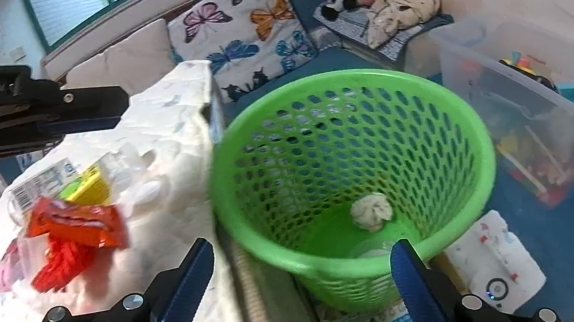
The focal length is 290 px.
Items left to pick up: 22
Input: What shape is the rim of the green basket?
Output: The rim is round, and looks oval from this angle.
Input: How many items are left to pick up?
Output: There are 22 items left to pick up.
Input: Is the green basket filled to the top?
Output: No, it's nearly empty.
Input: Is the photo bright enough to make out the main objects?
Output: Yes, the scene is lit well enough to see the main objects clearly.
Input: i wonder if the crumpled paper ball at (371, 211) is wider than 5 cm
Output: Yes.
